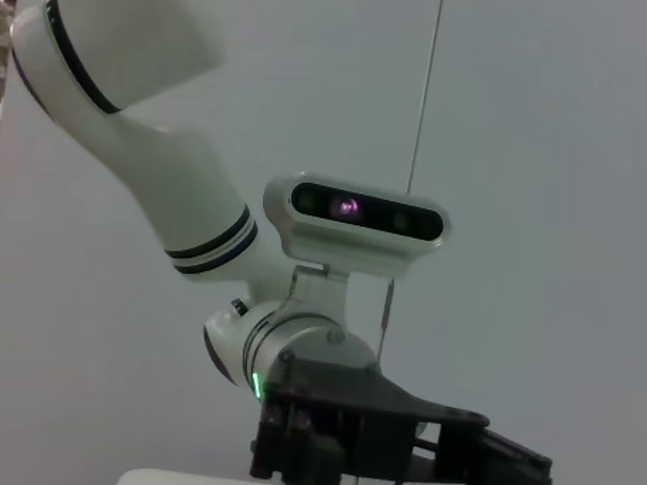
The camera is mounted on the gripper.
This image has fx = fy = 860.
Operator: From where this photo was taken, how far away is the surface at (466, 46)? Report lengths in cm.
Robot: Depth: 74.4 cm.
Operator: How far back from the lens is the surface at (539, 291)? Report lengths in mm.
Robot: It's roughly 764 mm from the lens.
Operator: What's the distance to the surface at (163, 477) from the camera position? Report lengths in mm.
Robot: Roughly 756 mm from the viewpoint.
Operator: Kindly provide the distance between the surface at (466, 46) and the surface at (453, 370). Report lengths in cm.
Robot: Approximately 28.6 cm.
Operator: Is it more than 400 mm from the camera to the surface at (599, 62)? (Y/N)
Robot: Y
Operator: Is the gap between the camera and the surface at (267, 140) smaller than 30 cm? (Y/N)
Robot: N
